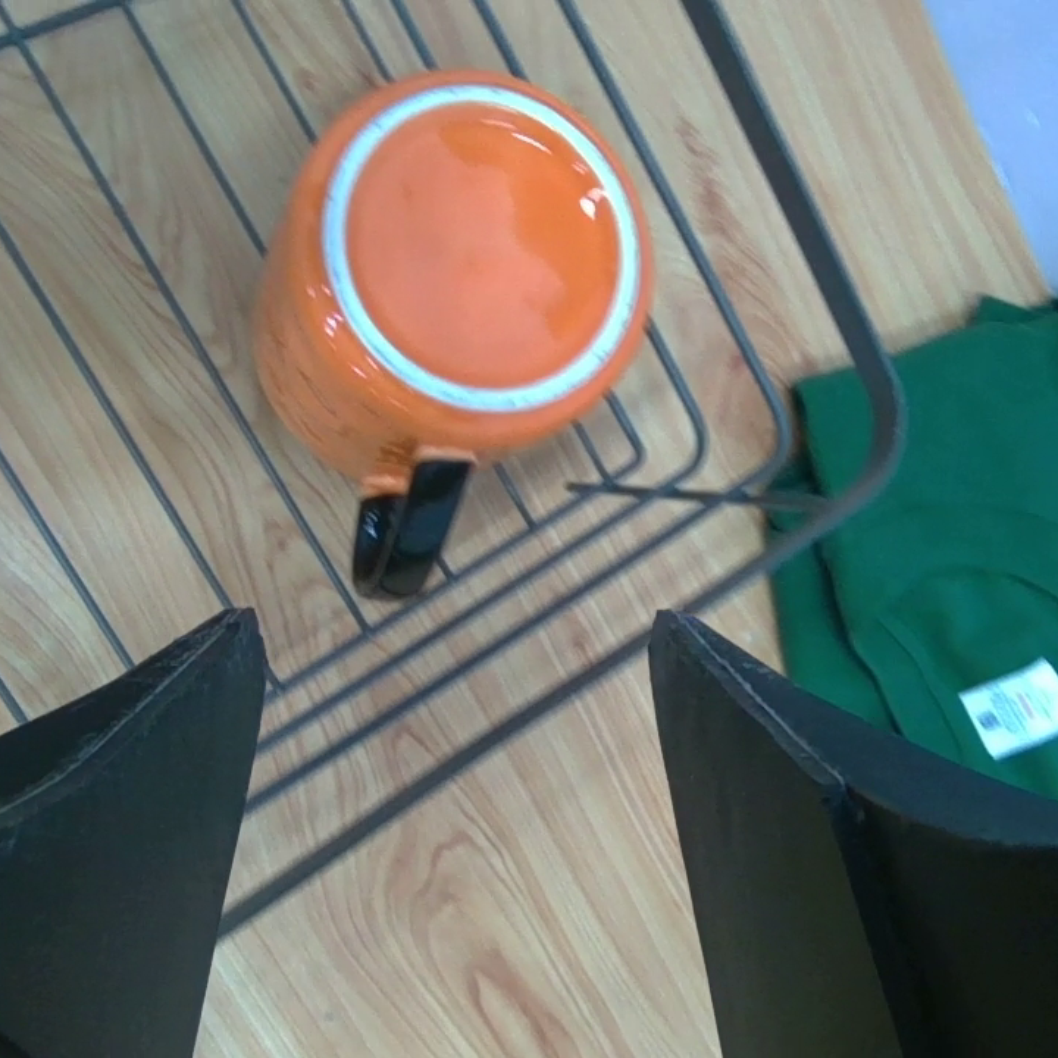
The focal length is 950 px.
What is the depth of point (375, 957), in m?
0.299
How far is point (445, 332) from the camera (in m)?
0.200
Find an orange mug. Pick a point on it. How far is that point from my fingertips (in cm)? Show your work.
Where the fingertips would meet: pixel (458, 635), depth ≈ 14.9 cm
Orange mug: pixel (457, 276), depth ≈ 20.1 cm
Forward = object depth - fingertip depth = 20.1 - 14.9 = 5.2 cm
Right of the fingertips ≈ 0.0 cm
Down from the fingertips ≈ -7.0 cm
Distance = √(forward² + right² + down²) = √(5.2² + 0.0² + (-7.0)²) = 8.7 cm
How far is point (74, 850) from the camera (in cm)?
8.0
